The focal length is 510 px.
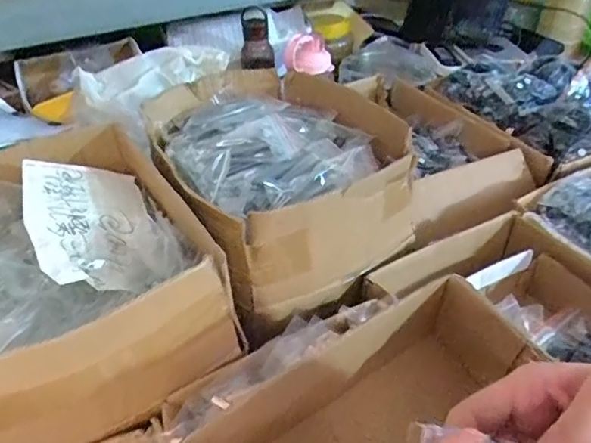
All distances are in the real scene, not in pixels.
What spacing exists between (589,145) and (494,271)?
30.5 centimetres

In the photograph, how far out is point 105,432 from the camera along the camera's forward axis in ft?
1.43

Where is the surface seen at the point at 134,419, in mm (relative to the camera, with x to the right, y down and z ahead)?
(-141, 173, 446)

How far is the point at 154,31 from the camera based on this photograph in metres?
1.14

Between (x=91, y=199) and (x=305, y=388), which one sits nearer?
(x=305, y=388)

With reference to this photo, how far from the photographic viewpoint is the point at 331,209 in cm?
50.6

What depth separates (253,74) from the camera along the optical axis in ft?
2.56

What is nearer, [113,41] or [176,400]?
[176,400]

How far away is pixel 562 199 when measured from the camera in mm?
663

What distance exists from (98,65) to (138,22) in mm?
136

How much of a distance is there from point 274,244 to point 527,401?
27.6 centimetres

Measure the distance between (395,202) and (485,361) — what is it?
0.21 m

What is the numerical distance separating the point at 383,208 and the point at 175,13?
79.6cm

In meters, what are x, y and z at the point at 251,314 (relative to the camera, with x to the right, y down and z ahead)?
(-0.046, 0.097, 0.533)

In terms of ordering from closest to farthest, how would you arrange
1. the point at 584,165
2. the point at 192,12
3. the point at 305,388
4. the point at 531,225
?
the point at 305,388, the point at 531,225, the point at 584,165, the point at 192,12

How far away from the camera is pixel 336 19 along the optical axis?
1.28 m

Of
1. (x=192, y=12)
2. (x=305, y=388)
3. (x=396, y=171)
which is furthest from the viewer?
(x=192, y=12)

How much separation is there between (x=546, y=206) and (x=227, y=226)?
1.415 feet

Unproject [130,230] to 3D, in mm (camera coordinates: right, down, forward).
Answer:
(-180, 10, 559)

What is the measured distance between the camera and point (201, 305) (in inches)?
17.44

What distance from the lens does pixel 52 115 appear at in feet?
3.15

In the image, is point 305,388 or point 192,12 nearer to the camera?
point 305,388

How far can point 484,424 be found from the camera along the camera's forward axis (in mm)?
275
